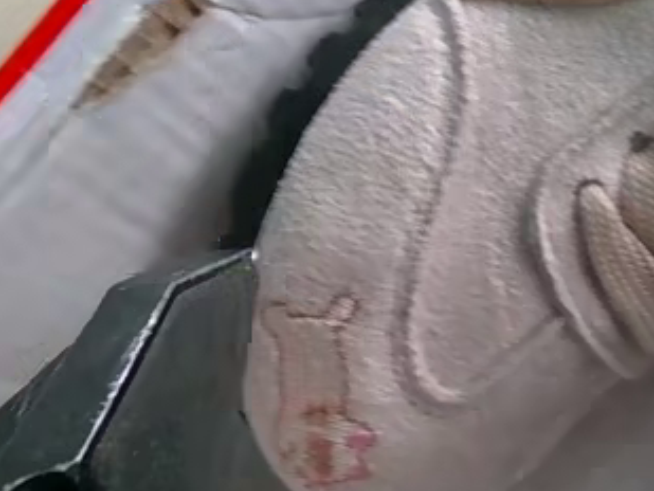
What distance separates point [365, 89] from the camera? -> ~12.1 centimeters.
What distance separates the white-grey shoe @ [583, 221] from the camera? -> ~11.1 centimeters.
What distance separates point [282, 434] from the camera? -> ~12.6 centimeters.
